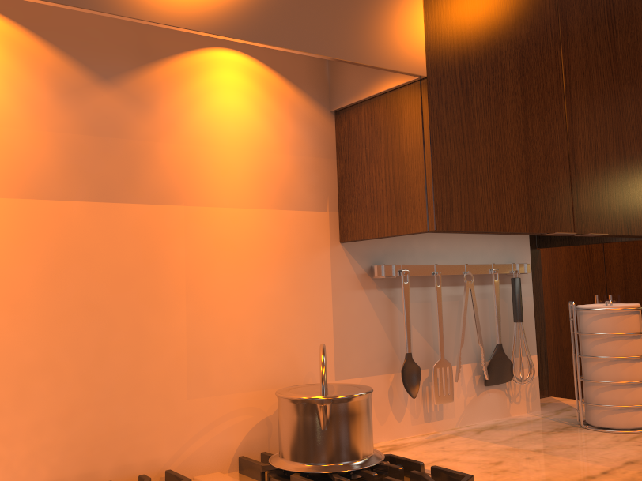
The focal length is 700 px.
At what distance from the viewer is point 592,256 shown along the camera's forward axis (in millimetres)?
3486

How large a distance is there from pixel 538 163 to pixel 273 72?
24.5 inches

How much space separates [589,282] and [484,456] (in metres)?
2.28

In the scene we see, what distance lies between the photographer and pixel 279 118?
1532 mm

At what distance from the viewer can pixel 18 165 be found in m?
1.21

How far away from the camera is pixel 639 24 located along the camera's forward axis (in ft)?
6.08

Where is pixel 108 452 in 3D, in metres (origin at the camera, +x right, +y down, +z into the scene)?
(-0.38, 0.38, 1.26)

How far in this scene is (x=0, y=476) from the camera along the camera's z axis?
1.16 metres

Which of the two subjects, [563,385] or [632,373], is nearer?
[632,373]

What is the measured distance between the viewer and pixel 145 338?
1.32 meters

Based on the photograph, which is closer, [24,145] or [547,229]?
[24,145]

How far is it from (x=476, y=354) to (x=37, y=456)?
1089 mm

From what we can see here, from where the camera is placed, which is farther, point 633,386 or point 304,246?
point 633,386

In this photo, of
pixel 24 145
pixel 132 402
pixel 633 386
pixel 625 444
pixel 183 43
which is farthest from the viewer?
pixel 633 386

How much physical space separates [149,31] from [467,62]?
2.13ft

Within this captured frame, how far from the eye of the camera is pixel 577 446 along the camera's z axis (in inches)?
59.9

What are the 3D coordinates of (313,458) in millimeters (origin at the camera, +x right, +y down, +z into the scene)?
(-14, 390, 1267)

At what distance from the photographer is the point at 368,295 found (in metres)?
1.64

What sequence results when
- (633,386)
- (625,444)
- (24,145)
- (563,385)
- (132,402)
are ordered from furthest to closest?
(563,385) → (633,386) → (625,444) → (132,402) → (24,145)

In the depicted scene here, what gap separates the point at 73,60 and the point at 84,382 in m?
0.59

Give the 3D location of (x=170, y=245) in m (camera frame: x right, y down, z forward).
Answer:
(-0.29, 0.01, 1.36)

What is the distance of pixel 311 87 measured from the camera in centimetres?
159

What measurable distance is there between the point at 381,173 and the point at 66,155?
0.63 m
